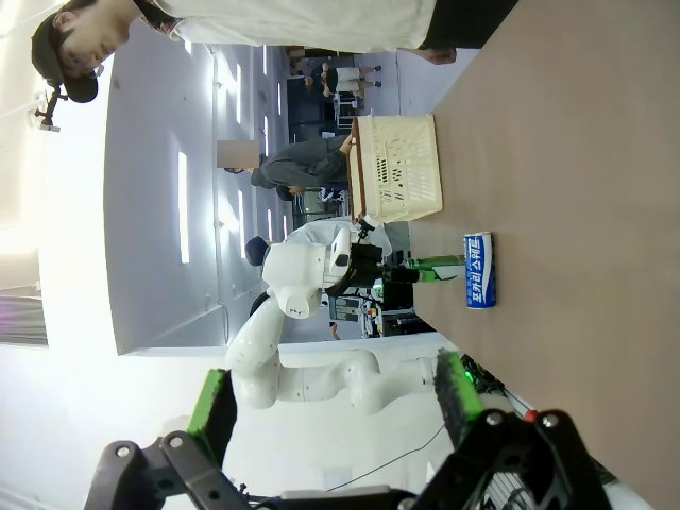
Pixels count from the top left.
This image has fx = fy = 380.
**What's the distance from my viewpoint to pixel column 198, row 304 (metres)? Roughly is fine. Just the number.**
3.5

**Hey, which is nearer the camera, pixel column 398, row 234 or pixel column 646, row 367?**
pixel column 646, row 367

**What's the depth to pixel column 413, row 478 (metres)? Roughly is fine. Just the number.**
2.1

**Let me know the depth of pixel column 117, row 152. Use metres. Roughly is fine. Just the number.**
2.2

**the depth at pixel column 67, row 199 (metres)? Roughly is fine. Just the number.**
2.0

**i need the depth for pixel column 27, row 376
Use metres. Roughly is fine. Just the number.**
2.1

